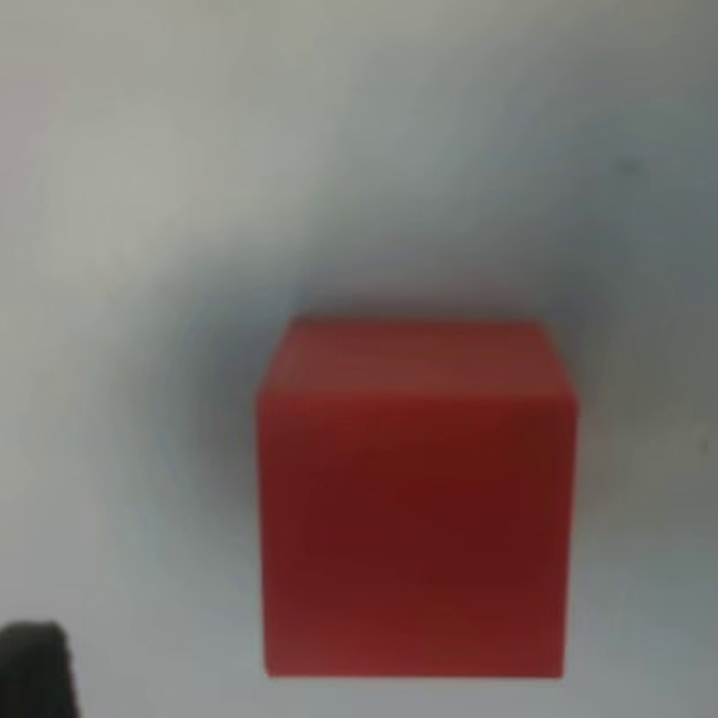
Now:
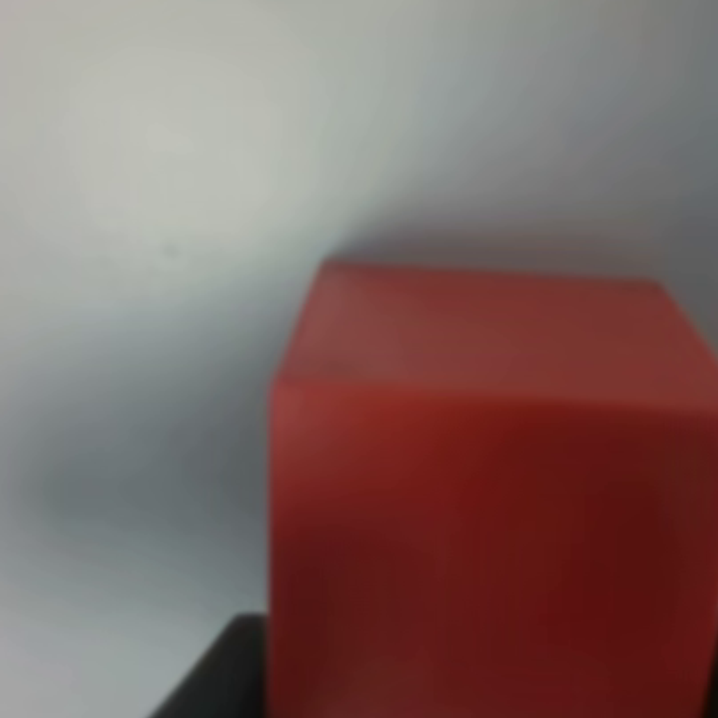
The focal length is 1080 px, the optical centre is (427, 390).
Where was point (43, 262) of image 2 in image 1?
[67, 293]
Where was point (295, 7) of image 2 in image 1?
[263, 120]
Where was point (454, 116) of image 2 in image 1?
[374, 201]
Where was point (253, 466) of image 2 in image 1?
[215, 454]
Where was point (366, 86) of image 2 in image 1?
[311, 176]
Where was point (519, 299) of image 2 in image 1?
[415, 333]
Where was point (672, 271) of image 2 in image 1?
[530, 319]
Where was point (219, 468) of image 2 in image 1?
[189, 454]
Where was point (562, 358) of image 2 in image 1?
[435, 369]
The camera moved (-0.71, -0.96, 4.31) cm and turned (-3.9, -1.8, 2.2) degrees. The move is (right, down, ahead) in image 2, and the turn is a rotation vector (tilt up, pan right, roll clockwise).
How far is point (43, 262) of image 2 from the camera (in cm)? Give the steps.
In image 1: (67, 293)
Lens distortion: small
With the camera's turn undone = (67, 293) rotated by (3.9, 1.8, -2.2) degrees = (97, 233)
Shift in x = 97 - 43 = 54 px
Pixels from centre = 97 - 427 = -330 px
Depth = (focal length × move right - pixels from centre × move ahead) / shift = (1080 × (-0.71) - (-330) × 4.31) / 54 = (-766.8 - (-1422.3)) / 54 = 655.5 / 54 = 12.1 cm
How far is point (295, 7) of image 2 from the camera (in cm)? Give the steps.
In image 1: (263, 120)
Lens distortion: small
With the camera's turn undone = (263, 120) rotated by (3.9, 1.8, -2.2) degrees = (283, 48)
Shift in y = 48 - 7 = 41 px
Pixels from centre = 48 - 390 = -342 px
Depth = (focal length × move down - pixels from centre × move ahead) / shift = (1080 × (-0.96) - (-342) × 4.31) / 41 = (-1036.8 - (-1474.02)) / 41 = 437.22 / 41 = 10.7 cm
